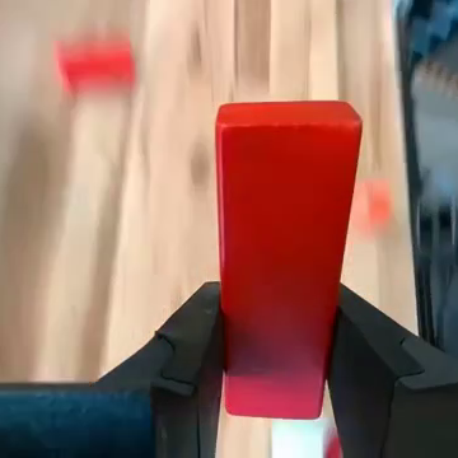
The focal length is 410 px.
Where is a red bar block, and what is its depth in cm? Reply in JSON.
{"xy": [286, 141], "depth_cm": 7.1}
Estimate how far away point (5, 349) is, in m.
0.284
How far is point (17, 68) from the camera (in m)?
0.333
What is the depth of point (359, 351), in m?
0.074
